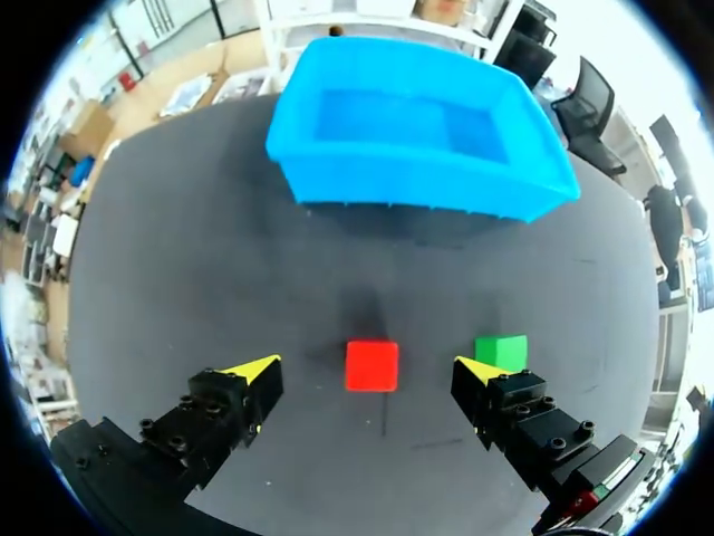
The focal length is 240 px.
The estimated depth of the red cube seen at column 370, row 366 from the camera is 5.1 inches.
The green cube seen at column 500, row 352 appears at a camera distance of 5.4 inches.
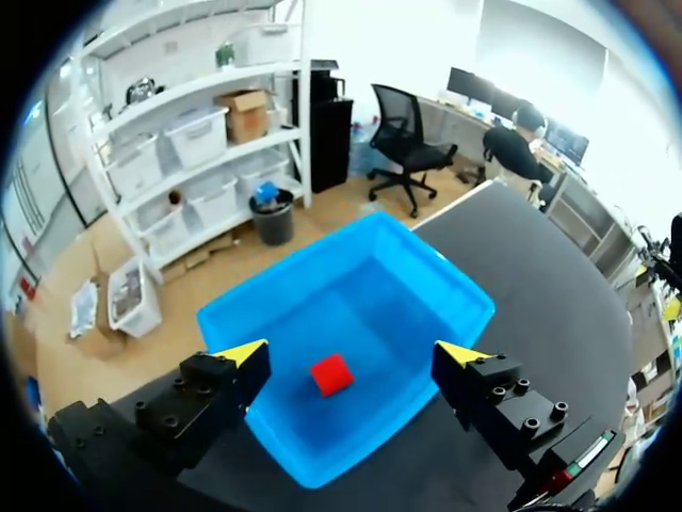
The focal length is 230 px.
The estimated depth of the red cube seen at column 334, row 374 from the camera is 7.0 inches.
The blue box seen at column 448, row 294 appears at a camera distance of 8.8 inches.
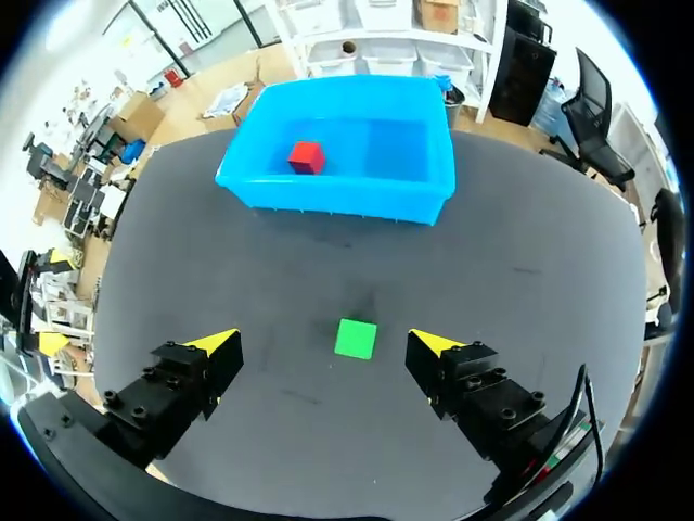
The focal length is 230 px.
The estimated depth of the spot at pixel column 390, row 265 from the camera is 8.3 inches.
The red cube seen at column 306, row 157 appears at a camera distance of 9.2 inches.
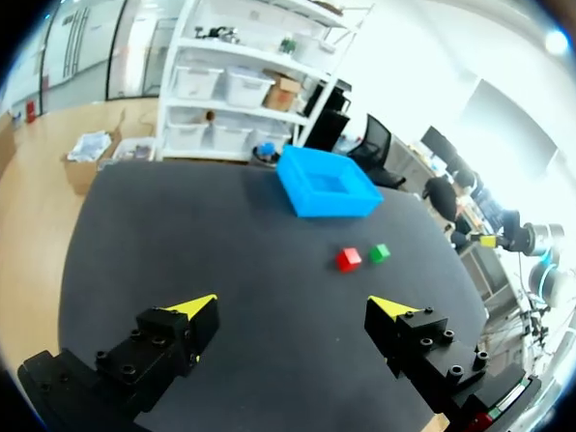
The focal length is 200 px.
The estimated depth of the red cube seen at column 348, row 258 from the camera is 13.6 inches.
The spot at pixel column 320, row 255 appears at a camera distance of 14.3 inches.
